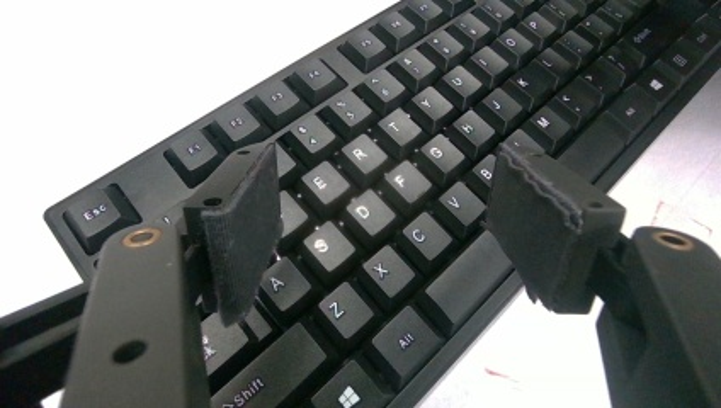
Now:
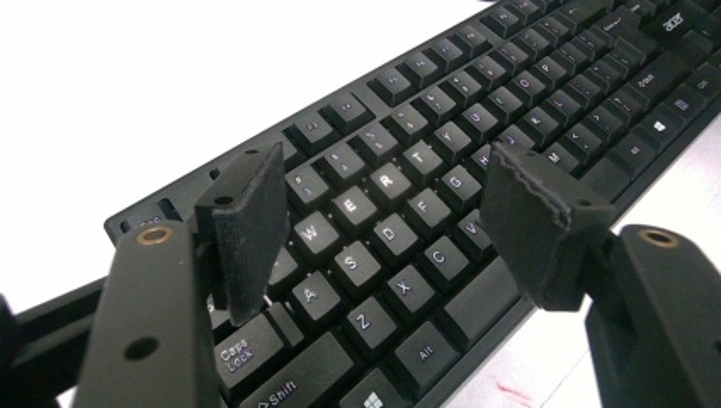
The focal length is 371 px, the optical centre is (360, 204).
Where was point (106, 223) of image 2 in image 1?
[46, 213]
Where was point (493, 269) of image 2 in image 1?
[479, 246]
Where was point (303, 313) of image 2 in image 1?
[269, 304]
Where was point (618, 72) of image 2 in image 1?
[611, 27]
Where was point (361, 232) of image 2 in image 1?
[332, 211]
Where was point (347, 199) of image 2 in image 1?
[317, 176]
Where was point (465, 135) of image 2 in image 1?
[446, 101]
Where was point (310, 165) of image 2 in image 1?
[275, 140]
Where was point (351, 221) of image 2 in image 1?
[321, 201]
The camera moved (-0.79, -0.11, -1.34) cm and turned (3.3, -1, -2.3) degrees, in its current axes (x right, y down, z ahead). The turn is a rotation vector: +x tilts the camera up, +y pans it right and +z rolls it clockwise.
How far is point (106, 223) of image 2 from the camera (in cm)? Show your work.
Match in image 1: (46, 213)
Lens distortion: small
Corrected for the turn = (46, 213) rotated by (-3.3, 1, 2.3) degrees = (56, 222)
Parallax in x = 56 - 106 = -50 px
Pixels from centre = 56 - 360 = -304 px
Depth = (focal length × move right - pixels from centre × move ahead) / parallax = (371 × (-0.79) - (-304) × (-1.34)) / (-50) = (-293.09 - 407.36) / (-50) = -700.45 / (-50) = 14.0 cm
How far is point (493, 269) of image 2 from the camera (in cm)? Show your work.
Match in image 1: (479, 246)
Lens distortion: small
Corrected for the turn = (479, 246) rotated by (-3.3, 1, 2.3) degrees = (485, 273)
Parallax in x = 485 - 493 = -8 px, too small to triangulate
Depth by eye ≈ 14.2 cm
